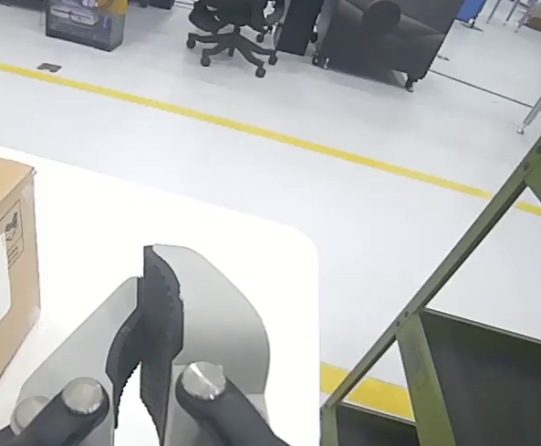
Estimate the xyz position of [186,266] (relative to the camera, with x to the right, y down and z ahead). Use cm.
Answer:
(-2.3, 1.2, 11.6)

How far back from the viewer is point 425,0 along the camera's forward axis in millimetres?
3357

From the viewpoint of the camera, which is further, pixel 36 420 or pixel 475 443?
pixel 475 443

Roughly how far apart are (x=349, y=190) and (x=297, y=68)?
4.996 feet

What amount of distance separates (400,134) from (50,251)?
8.830 ft

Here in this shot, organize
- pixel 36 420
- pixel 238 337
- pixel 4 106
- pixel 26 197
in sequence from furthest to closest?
pixel 4 106
pixel 26 197
pixel 238 337
pixel 36 420

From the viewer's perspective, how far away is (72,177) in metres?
0.57

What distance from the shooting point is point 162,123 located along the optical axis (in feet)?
7.13

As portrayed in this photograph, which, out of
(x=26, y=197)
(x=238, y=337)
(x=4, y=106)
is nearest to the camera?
(x=238, y=337)

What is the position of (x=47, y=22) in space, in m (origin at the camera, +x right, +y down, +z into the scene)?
(-1.384, -1.280, 2.651)

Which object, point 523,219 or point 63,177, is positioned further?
point 523,219

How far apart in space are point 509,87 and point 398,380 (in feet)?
13.02

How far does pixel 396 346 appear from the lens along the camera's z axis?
147.0cm

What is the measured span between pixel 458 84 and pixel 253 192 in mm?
2877

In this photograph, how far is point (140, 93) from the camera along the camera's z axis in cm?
237.6

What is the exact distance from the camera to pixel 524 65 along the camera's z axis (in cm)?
541.0

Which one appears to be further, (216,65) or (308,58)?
(308,58)

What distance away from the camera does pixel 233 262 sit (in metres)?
0.54

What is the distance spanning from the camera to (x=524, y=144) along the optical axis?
3406mm

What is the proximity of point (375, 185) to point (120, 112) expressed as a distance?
128.5 centimetres

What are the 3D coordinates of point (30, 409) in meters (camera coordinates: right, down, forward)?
(-0.045, 0.036, 0.073)

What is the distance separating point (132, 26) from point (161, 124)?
1481 millimetres

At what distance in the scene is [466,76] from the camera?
441.3 cm
